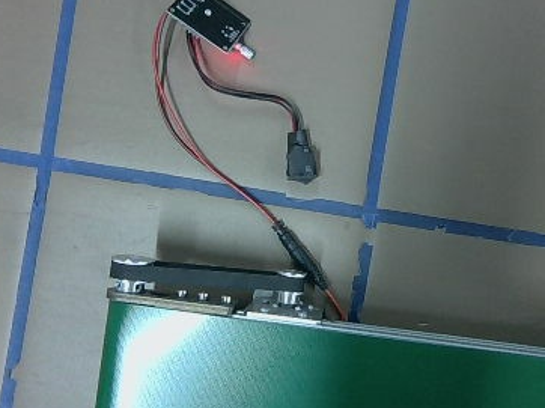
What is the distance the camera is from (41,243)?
53.2cm

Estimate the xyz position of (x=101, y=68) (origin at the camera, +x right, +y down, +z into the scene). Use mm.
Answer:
(-125, -100, 525)

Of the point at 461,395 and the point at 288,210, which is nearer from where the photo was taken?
the point at 461,395

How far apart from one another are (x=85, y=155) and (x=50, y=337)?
0.445 ft

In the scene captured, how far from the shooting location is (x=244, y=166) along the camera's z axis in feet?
1.694

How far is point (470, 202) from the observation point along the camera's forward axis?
1.645ft

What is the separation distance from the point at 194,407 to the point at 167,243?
127 mm

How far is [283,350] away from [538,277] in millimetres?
199

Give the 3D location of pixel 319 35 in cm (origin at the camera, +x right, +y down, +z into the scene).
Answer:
(3.5, -12.4, 50.8)

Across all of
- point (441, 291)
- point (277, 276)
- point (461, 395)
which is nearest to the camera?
point (461, 395)

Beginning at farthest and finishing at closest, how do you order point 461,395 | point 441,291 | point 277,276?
point 441,291
point 277,276
point 461,395

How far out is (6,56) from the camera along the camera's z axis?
0.531 m

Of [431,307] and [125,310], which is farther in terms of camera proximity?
[431,307]

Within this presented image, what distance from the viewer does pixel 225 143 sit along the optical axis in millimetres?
517

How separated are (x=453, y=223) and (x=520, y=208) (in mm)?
50

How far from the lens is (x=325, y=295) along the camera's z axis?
1.673 feet

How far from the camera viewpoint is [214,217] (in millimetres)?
519

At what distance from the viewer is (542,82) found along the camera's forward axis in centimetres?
49.3

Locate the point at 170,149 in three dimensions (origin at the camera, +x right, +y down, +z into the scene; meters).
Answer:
(-0.074, -0.040, 0.521)

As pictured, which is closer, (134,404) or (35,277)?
(134,404)

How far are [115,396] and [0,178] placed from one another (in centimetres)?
19.0

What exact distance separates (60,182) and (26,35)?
111 mm

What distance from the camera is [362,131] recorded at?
50.7 cm
